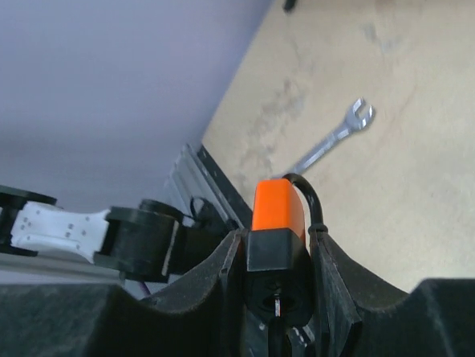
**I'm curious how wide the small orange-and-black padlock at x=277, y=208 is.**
About 2.2 centimeters across.

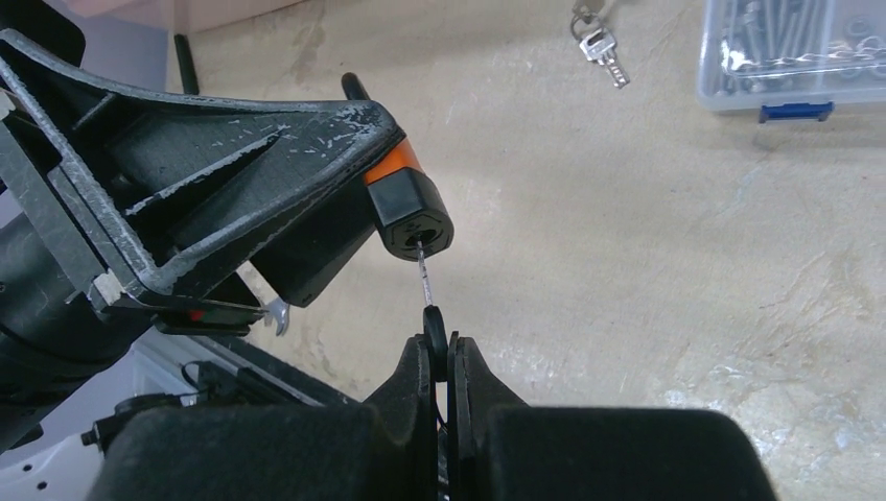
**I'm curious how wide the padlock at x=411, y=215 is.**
About 2.2 centimeters across.

